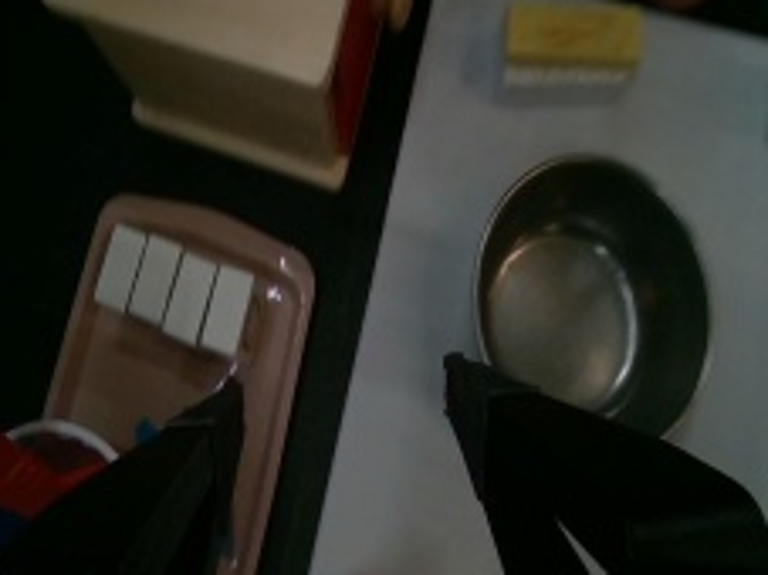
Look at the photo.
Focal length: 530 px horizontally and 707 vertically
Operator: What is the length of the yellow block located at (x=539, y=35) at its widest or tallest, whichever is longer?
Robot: 7.3 cm.
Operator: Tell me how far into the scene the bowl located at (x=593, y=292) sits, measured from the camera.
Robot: 30.6 cm.
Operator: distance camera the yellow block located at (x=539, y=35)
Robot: 30.2 cm.
